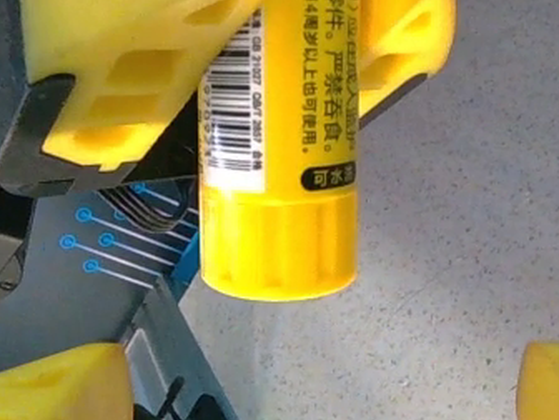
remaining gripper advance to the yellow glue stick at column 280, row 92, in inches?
0.6 inches
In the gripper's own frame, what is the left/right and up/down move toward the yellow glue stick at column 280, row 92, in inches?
left: 0.2 inches, then up: 1.5 inches
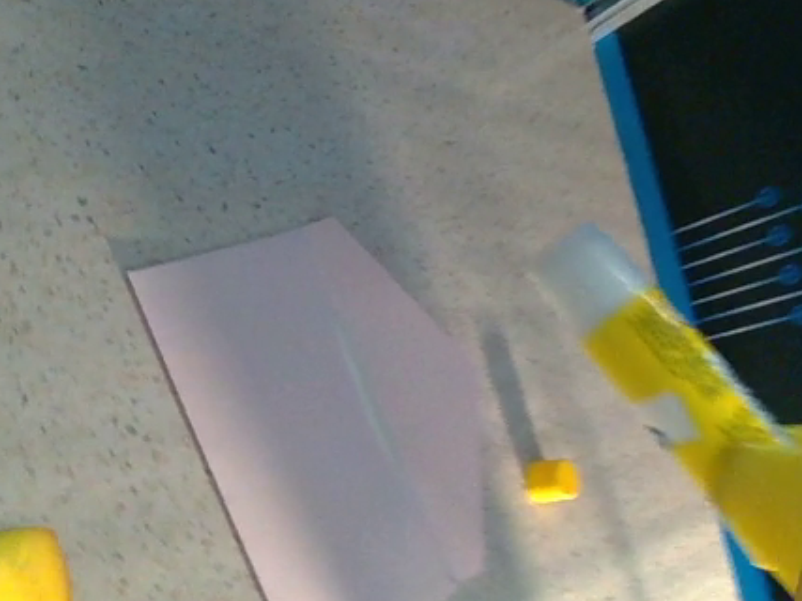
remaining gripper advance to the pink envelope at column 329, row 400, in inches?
10.1 inches
